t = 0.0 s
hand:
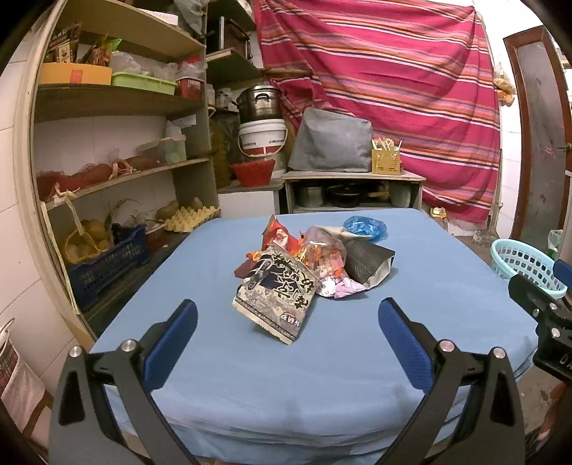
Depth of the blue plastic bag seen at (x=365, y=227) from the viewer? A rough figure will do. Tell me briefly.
Estimated at 0.48 metres.

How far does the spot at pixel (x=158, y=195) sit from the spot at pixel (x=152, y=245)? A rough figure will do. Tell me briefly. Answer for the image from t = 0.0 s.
My estimate is 0.40 metres.

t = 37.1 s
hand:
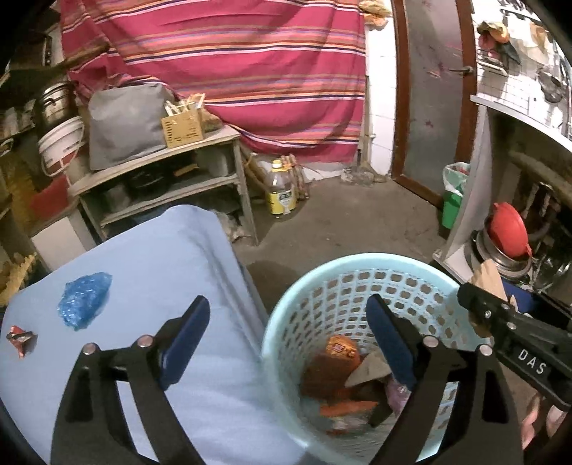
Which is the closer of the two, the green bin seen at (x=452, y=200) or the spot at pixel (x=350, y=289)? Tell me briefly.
That would be the spot at pixel (x=350, y=289).

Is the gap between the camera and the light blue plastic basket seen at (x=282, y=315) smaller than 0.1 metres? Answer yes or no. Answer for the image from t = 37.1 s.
No

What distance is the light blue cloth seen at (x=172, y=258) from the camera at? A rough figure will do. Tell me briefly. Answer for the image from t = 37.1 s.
I'd estimate 0.32 metres.

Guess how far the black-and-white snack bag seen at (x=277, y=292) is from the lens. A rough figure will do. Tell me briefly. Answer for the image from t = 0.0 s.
It's roughly 0.28 metres from the lens.

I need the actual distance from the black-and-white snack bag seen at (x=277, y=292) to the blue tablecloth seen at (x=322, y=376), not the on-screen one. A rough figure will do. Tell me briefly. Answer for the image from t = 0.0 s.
Estimated: 0.12 metres.

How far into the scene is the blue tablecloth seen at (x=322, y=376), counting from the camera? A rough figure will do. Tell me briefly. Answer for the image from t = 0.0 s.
0.20 metres.

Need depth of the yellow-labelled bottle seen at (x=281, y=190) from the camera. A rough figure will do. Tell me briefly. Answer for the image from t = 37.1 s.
1.18 metres.

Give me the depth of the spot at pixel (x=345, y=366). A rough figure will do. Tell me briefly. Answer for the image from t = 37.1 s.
It's 0.32 metres away.

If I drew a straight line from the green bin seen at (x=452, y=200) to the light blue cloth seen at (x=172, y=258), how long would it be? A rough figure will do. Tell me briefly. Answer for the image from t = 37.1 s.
Just about 1.07 metres.

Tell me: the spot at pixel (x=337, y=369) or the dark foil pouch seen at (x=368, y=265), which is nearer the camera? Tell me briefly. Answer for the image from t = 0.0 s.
The spot at pixel (x=337, y=369) is the nearer one.

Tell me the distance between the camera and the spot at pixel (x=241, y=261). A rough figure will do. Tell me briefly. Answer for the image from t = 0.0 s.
Approximately 0.45 metres.

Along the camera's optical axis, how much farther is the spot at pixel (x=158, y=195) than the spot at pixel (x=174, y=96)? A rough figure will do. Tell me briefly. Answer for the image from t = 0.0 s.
0.30 metres more distance.

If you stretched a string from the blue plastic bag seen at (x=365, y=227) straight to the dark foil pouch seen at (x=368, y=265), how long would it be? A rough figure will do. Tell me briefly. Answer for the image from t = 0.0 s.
Around 0.17 metres, point to point.

